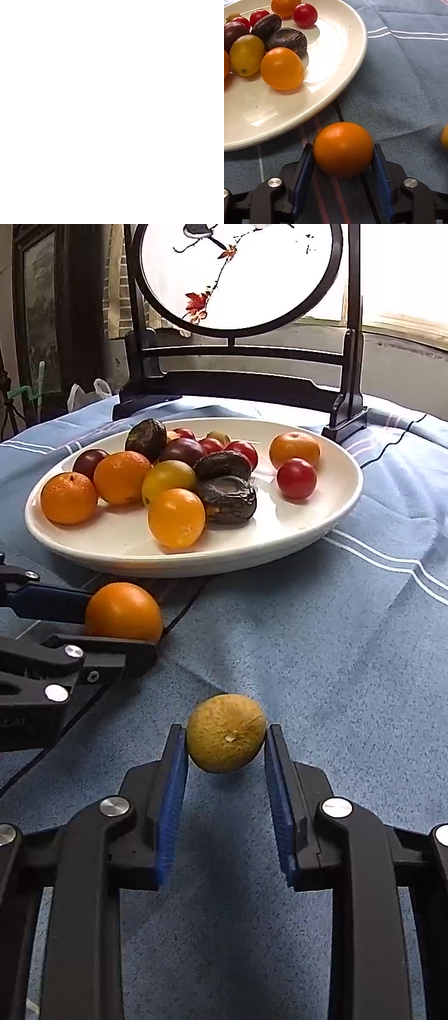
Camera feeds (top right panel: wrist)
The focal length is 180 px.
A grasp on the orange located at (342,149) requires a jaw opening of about 4 centimeters.
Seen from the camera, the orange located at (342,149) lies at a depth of 10 centimeters.
